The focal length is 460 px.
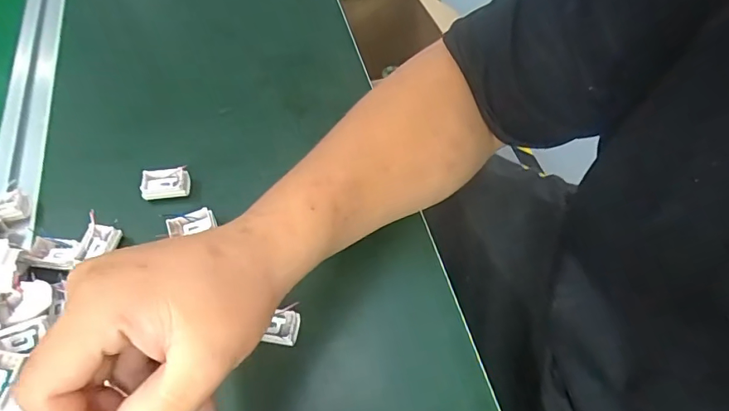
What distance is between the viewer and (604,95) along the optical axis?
274 millimetres

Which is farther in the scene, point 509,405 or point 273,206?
point 509,405

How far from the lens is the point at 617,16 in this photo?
0.800 feet

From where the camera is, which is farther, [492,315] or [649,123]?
[492,315]

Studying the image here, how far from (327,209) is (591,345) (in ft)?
0.679

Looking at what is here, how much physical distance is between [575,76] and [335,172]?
158 mm

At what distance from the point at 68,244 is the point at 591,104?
0.375 meters

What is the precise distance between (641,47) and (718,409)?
0.185 metres

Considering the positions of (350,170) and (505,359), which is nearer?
(350,170)

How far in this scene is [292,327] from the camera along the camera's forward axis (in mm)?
308

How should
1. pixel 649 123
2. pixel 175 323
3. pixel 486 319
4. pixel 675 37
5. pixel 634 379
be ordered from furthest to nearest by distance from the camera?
pixel 486 319 → pixel 634 379 → pixel 649 123 → pixel 675 37 → pixel 175 323

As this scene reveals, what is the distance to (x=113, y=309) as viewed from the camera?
18.5cm

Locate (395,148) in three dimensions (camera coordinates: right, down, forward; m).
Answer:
(0.020, -0.037, 0.300)

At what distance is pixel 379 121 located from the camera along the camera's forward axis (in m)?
0.307

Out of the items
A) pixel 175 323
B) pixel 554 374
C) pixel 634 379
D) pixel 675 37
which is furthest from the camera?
pixel 554 374

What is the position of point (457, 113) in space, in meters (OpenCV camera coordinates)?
(0.065, -0.064, 0.323)

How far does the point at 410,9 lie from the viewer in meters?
1.369

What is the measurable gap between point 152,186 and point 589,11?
332 mm

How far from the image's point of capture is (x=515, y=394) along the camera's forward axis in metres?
0.358

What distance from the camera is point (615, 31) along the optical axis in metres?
0.249

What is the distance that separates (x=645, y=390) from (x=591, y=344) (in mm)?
45

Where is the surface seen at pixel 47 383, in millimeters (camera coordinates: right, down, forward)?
(-121, 68, 176)

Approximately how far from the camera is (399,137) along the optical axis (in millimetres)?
302
